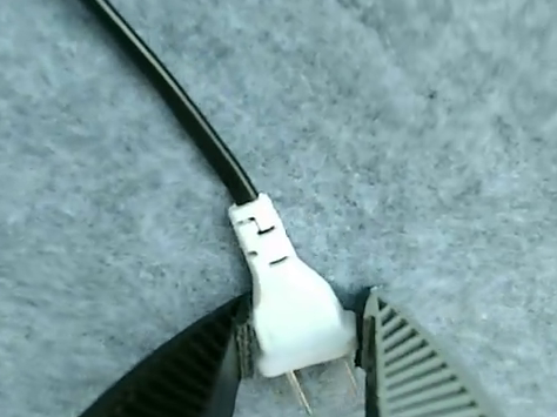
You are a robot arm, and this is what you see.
What distance separates the surface at (489, 6) from the white two-prong plug at (293, 315)? Reply in plain English.
=> I get 73 mm.
i need the depth for the white two-prong plug at (293, 315)
Reply in plain English.
=> The depth is 118 mm.
depth of the surface at (378, 34)
Reply in plain English.
=> 103 mm or so.
How much depth separates the surface at (478, 401) from the surface at (489, 242)? Reply in plain English.
=> Looks like 28 mm.
what's the real distance the surface at (289, 277) to the surface at (66, 255)
Reply in plain English.
=> My estimate is 50 mm.
For this image, determine the depth of the surface at (289, 277). Reply in plain English.
=> Around 116 mm.
Camera-to-surface at (66, 255) range? Reply in plain English.
=> It's 119 mm away.
what's the real distance the surface at (512, 264) to the surface at (478, 401)
Reply in plain English.
=> My estimate is 41 mm.
